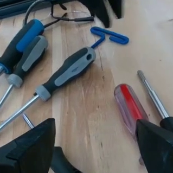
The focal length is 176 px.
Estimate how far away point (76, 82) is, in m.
0.250
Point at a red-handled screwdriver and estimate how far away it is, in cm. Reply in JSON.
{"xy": [131, 109], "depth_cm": 18.2}
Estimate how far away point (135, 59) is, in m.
0.254
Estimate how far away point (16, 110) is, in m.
0.241
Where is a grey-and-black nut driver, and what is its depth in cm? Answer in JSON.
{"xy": [60, 72], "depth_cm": 23.4}
